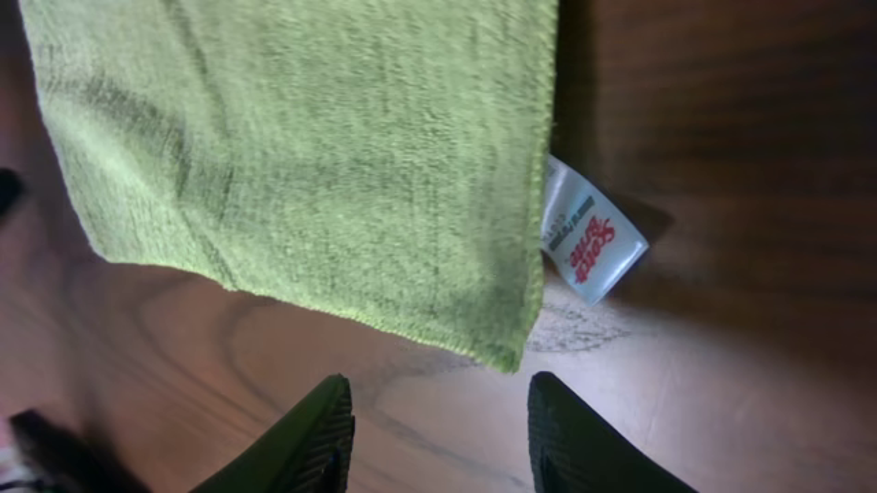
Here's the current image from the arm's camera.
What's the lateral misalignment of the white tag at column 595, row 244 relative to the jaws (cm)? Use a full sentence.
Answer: For the fingers to line up with the white tag at column 595, row 244, the hand should shift 3.8 cm to the right.
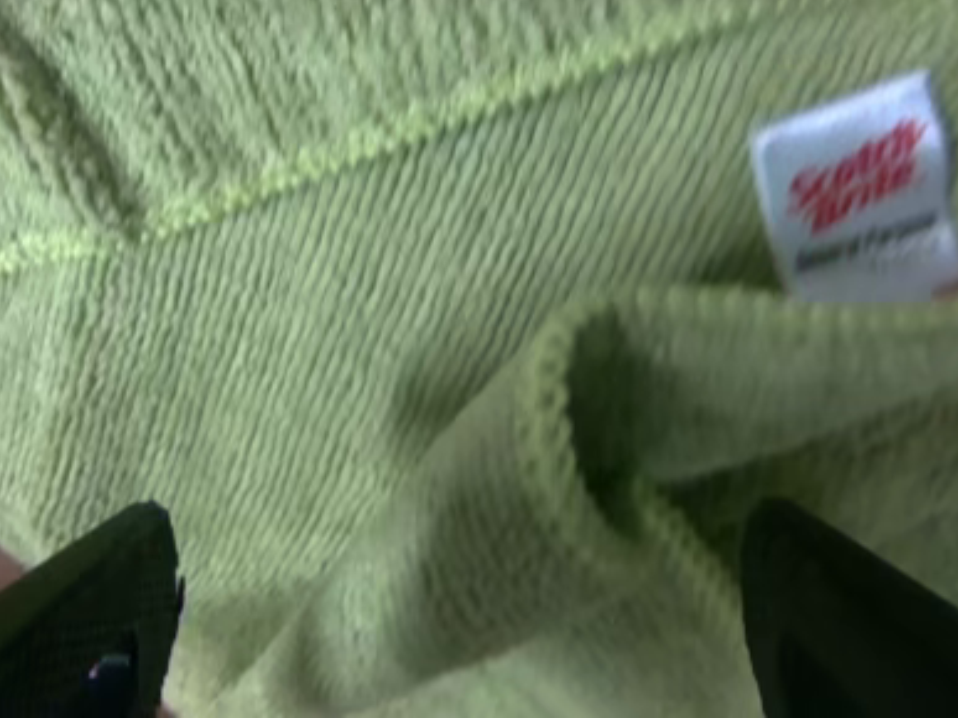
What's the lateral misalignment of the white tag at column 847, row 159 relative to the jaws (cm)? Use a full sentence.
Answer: For the fingers to line up with the white tag at column 847, row 159, the hand should shift 4.9 cm to the right.
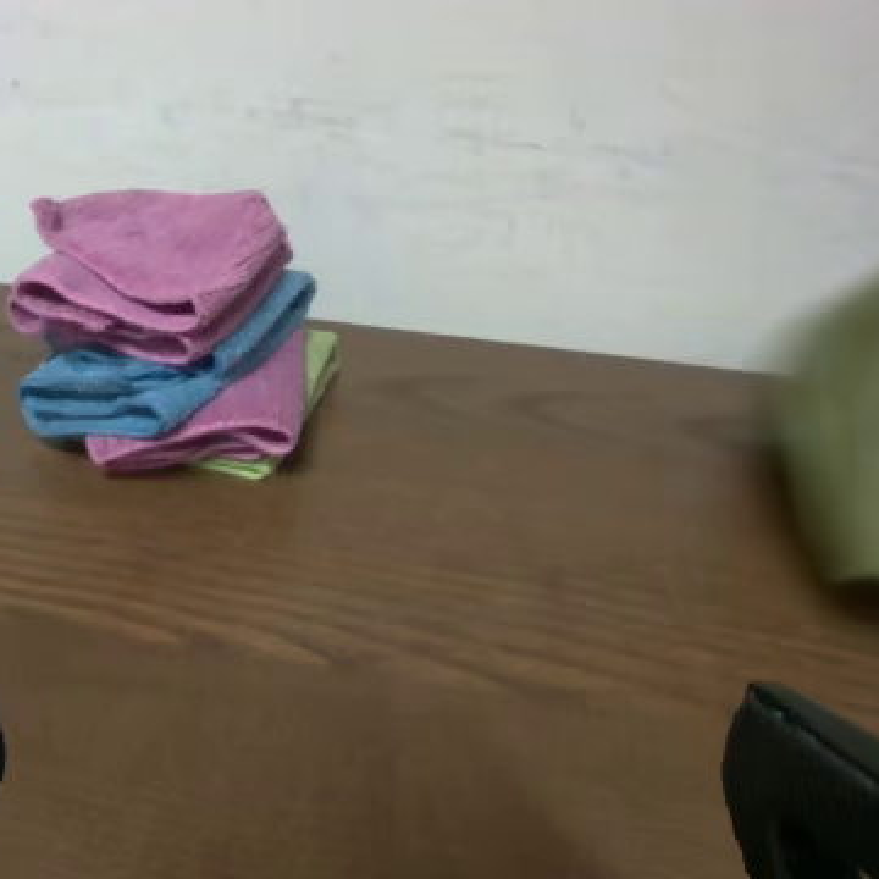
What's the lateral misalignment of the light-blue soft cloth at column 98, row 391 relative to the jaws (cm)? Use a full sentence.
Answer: For the fingers to line up with the light-blue soft cloth at column 98, row 391, the hand should shift 13.2 cm to the left.
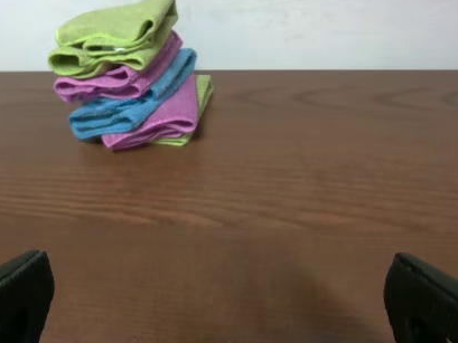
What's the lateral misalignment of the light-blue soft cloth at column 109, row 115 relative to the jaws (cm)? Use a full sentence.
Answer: For the fingers to line up with the light-blue soft cloth at column 109, row 115, the hand should shift 11.8 cm to the left.
